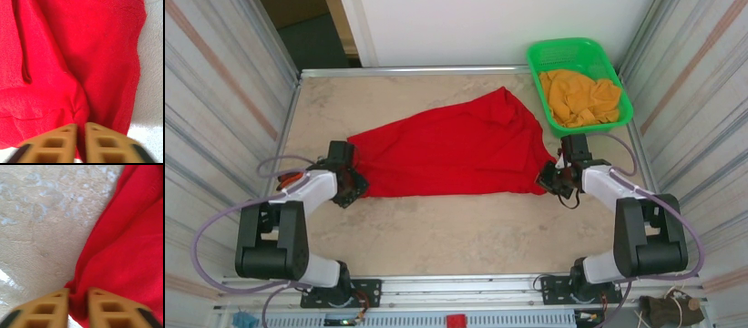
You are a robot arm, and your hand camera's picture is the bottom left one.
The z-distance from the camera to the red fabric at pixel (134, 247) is 0.10 m.
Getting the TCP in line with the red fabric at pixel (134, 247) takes 0.04 m to the right and 0.03 m up.
